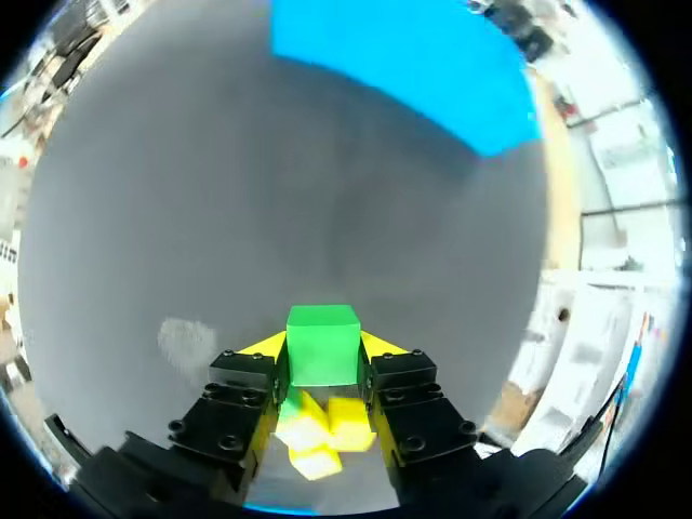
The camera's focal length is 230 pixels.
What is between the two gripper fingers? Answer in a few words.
A green cube
Q: distance between the point at <418, 148> and the point at <322, 334>? Use inches. A rough figure will do. Digits only.
6
Could you estimate how far the point at <411, 64> is from the camera? Use inches. A rough figure will do. Digits only.
4
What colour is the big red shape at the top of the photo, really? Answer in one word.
Blue
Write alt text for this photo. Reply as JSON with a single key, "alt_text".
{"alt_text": "Fisheye view of a black robot gripper holding a green cube above a grey surface, with yellow blocks below it and a flat blue shape near the top."}
